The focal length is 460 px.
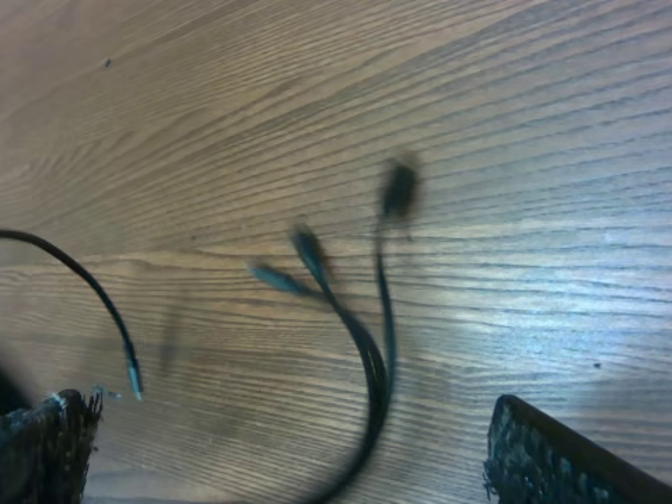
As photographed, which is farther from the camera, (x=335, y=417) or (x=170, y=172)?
(x=170, y=172)

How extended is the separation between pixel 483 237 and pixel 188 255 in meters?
0.21

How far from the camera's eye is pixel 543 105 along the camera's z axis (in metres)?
0.24

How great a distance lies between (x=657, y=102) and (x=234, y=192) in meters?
0.25

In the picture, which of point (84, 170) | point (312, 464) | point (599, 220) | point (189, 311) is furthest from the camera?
point (84, 170)

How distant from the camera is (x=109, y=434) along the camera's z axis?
34.3cm

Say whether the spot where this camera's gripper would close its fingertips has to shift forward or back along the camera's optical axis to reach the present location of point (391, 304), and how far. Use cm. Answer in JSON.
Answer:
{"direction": "forward", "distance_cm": 16.2}

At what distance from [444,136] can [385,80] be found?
58mm

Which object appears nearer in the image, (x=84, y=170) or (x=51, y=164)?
(x=84, y=170)

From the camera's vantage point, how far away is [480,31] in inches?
10.39

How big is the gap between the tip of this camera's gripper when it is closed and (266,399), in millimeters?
199

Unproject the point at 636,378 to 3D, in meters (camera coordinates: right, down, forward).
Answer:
(0.125, 0.053, 0.200)

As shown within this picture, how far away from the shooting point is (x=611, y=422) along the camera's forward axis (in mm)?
201

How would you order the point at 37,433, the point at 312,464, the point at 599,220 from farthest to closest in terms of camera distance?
the point at 312,464
the point at 599,220
the point at 37,433

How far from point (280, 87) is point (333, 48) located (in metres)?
0.05

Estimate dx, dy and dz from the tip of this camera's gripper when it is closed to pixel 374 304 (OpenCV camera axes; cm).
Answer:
(3.0, -0.5, 16.7)

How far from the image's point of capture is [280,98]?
327 millimetres

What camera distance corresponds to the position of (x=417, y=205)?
0.26 m

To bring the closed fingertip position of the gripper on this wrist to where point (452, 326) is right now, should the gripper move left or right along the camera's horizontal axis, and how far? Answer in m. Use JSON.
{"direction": "right", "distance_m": 0.068}

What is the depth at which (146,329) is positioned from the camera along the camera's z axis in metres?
0.35

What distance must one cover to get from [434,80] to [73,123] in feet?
1.29

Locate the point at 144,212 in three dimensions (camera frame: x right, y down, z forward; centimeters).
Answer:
(-16.4, -3.4, 37.6)

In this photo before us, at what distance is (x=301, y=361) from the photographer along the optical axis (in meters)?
0.28

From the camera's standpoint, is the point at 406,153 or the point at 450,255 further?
the point at 406,153

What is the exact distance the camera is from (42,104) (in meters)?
0.51

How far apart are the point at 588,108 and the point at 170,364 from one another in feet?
1.00

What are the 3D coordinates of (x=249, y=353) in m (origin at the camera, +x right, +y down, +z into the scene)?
(-0.057, 0.067, 0.295)
